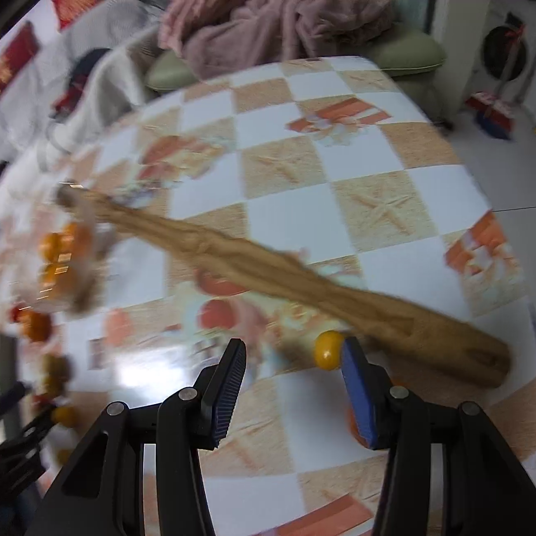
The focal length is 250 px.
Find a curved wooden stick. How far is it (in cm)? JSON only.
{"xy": [443, 343], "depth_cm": 12.7}
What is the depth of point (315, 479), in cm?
11.6
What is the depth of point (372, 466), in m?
0.115
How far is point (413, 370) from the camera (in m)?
0.132
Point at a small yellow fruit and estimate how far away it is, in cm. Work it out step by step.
Pixel: (329, 343)
Endpoints: (324, 369), (331, 330)
Apparent size = √((331 − 324)² + (369 − 330)²) = 40 px
Actual size ≈ 2.0 cm
Depth = focal length × actual size ÷ apparent size = 250 × 2.0 ÷ 40 = 12.5 cm
